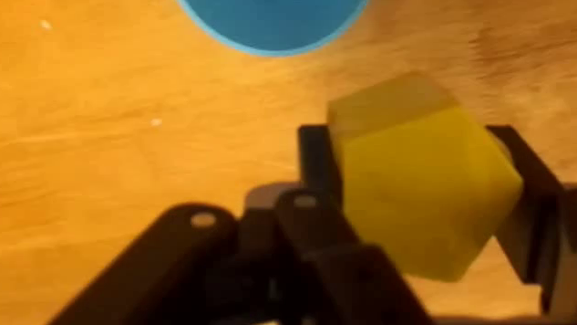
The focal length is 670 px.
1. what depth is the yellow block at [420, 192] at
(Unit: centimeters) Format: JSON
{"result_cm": 14.3}
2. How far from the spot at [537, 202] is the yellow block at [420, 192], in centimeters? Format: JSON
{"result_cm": 2.3}
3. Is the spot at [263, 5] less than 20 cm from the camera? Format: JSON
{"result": false}
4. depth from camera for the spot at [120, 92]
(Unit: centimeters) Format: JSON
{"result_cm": 37.8}
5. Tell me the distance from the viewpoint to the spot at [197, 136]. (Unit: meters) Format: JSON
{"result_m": 0.381}
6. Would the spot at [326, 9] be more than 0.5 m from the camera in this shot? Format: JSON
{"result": false}
